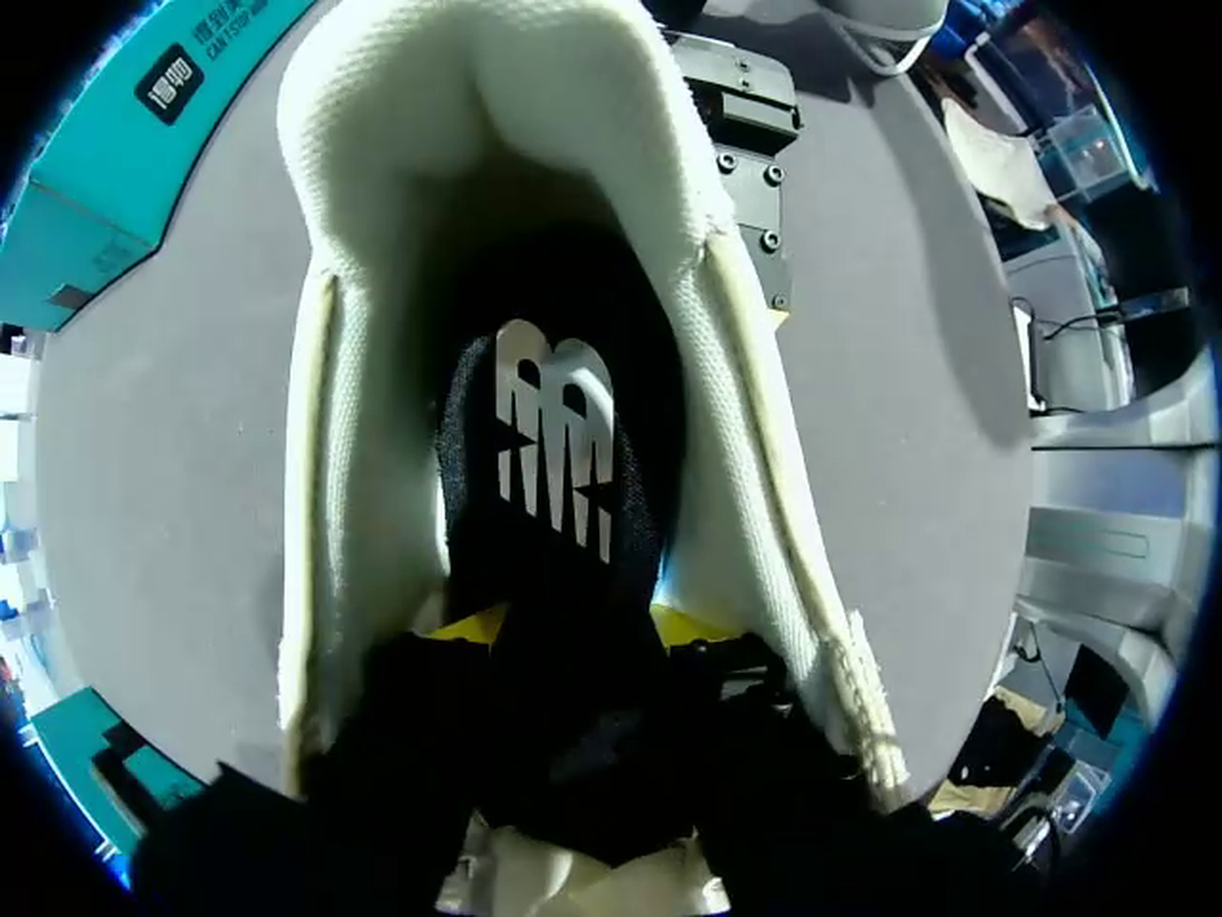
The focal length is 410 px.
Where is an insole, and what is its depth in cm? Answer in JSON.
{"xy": [562, 377], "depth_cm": 10.4}
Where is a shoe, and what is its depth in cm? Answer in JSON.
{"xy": [541, 411], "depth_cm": 10.5}
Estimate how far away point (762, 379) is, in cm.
5.5
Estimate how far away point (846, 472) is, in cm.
14.8
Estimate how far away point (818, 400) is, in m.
0.15
